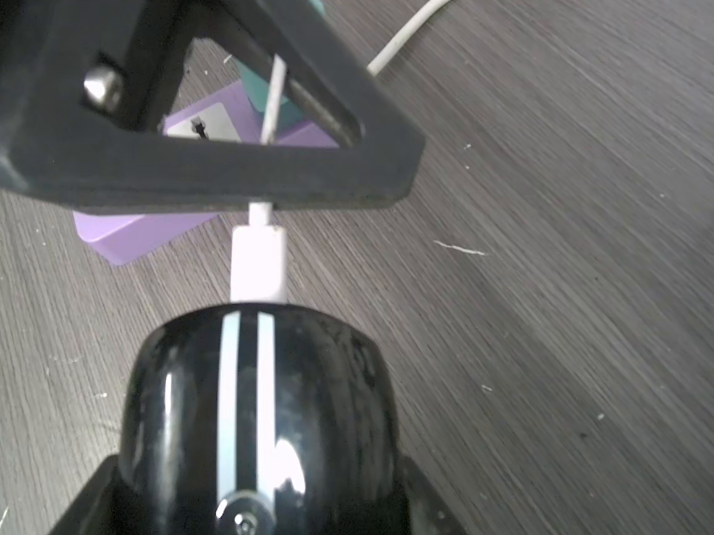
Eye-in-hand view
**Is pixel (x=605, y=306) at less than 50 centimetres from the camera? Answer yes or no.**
yes

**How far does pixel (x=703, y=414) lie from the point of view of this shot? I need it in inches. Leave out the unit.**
7.6

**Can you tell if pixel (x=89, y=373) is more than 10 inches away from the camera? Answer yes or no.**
no

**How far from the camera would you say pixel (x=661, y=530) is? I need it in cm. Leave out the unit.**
18.0

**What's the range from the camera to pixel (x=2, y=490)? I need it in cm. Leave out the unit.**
17.6

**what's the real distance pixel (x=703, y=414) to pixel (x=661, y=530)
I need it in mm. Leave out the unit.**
45

